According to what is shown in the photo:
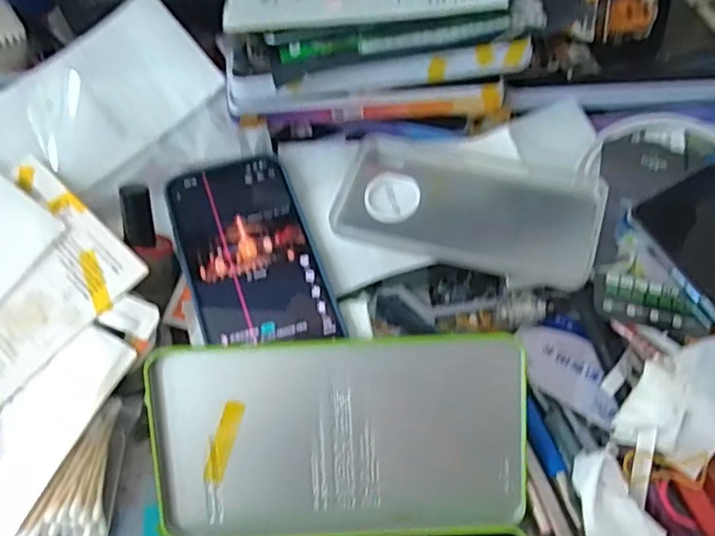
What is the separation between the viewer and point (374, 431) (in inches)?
12.84

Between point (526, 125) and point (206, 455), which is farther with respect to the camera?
point (526, 125)

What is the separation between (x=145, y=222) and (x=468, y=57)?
22.0cm

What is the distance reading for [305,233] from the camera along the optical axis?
0.416 metres

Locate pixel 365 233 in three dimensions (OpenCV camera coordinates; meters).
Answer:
(0.006, -0.019, 0.413)

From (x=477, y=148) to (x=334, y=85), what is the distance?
0.104m

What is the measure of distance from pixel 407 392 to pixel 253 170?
197 mm

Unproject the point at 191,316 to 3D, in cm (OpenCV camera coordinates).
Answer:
(-9.8, 3.1, 38.7)

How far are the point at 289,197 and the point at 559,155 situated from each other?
18.2cm

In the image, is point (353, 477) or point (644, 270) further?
point (644, 270)

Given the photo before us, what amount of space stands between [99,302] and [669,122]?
38.8 cm

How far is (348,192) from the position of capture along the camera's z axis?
0.429 m

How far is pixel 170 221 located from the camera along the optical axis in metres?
0.419

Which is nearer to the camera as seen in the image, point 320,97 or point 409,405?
point 409,405

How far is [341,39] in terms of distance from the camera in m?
0.407

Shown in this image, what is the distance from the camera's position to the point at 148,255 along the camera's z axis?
1.301 feet

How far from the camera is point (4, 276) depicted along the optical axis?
39.0cm

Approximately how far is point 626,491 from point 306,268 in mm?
227

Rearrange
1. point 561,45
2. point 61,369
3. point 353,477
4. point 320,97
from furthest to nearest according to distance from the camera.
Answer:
1. point 561,45
2. point 320,97
3. point 61,369
4. point 353,477

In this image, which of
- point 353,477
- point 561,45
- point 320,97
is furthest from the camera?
point 561,45

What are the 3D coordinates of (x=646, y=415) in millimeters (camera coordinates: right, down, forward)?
(160, 82, 335)

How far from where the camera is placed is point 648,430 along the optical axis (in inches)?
12.87

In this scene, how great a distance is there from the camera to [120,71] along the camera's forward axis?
0.452 meters
